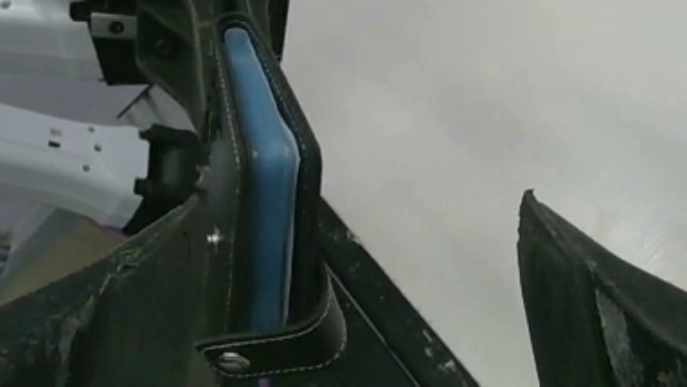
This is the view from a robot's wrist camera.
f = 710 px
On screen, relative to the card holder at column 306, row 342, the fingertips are higher.
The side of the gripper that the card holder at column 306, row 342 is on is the left.
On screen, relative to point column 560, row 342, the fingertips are higher.
